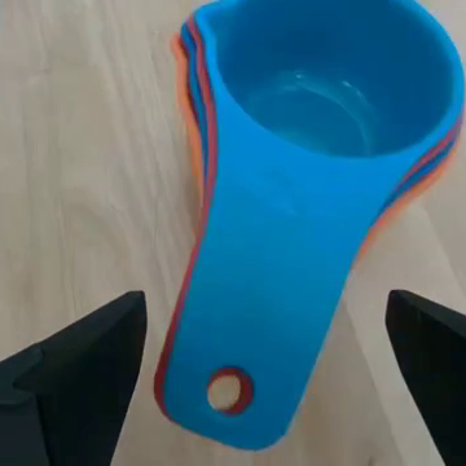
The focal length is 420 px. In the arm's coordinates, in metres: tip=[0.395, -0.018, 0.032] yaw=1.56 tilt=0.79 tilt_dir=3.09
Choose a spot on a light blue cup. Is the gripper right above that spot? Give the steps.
Light blue cup: at (335, 73)
Spot straight below the gripper: (264, 306)
Offset right in the image: about 0.022 m
Offset up in the image: about 0.070 m
Image right, in the arm's axes = (cos(yaw), sin(yaw)) = (cos(1.56), sin(1.56)) = (0.011, 1.000)
Image up, in the arm's axes = (-sin(yaw), cos(yaw)) = (-1.000, 0.011)
Move = offset right * image right + offset up * image up = 0.022 * (0.011, 1.000) + 0.070 * (-1.000, 0.011) = (-0.070, 0.023) m
Target = tip + move = (0.395, -0.018) + (-0.070, 0.023) = (0.325, 0.005) m
Distance to move = sqrt((-0.070)^2 + 0.023^2) = 0.074 m
Lined up (within 0.02 m)? 0.074 >= 0.02, so no
